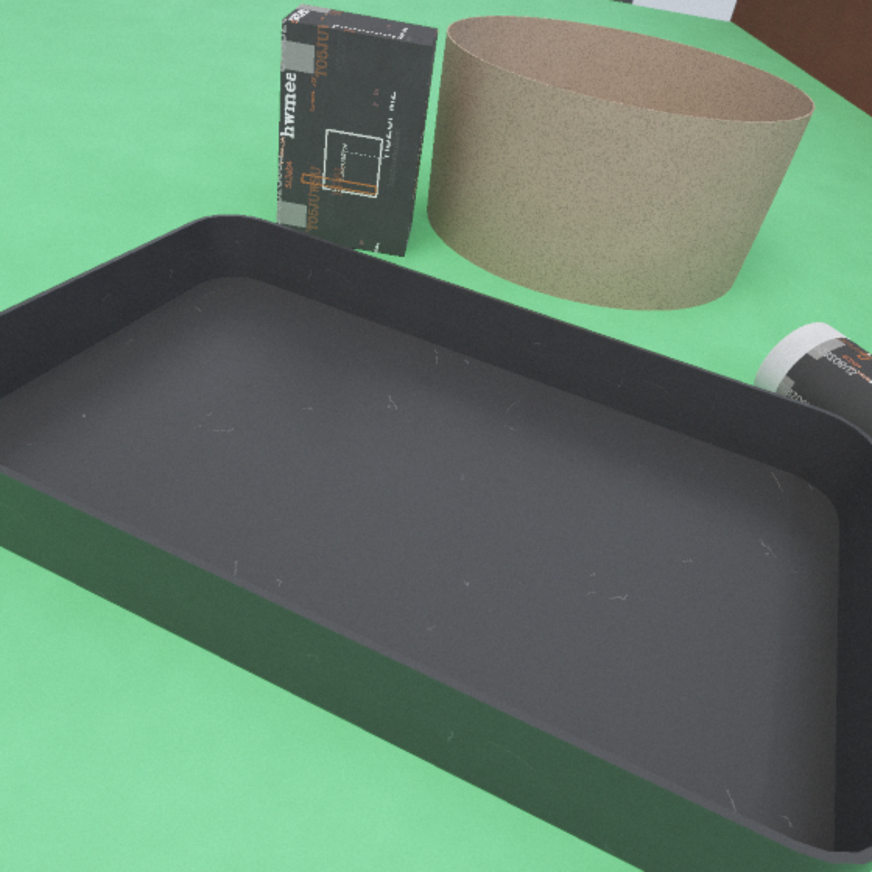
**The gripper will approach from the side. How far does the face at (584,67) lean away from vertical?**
approximately 2°

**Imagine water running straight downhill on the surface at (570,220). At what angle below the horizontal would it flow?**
approximately 88°

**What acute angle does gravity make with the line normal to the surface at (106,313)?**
approximately 90°

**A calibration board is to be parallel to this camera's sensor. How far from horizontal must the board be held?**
approximately 53°

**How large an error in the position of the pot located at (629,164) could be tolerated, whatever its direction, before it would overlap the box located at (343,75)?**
approximately 0.4 inches

